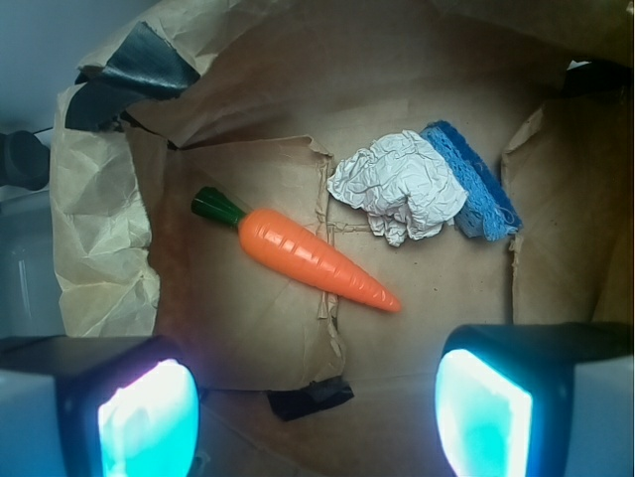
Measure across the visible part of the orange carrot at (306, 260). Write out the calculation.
True size ≈ 12.2 cm
Opposite edges: (199, 193), (386, 310)
Size in the image = √((386 − 199)² + (310 − 193)²) = 221 px
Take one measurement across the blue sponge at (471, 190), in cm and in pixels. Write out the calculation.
True size ≈ 6.8 cm
Opposite edges: (435, 122), (497, 239)
Size in the image = √((497 − 435)² + (239 − 122)²) = 132 px
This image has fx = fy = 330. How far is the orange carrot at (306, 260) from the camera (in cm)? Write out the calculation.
Depth = focal length × true size / size in the image = 330 × 12.2 / 221 = 18.2 cm
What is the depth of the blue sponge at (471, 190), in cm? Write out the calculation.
Depth = focal length × true size / size in the image = 330 × 6.8 / 132 = 17.0 cm
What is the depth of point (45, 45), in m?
0.224
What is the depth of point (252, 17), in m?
0.102
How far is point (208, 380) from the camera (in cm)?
20.3
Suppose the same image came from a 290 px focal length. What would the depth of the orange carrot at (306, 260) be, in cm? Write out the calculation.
Depth = focal length × true size / size in the image = 290 × 12.2 / 221 = 16.0 cm
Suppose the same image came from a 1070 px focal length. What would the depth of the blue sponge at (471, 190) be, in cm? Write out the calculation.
Depth = focal length × true size / size in the image = 1070 × 6.8 / 132 = 55.1 cm
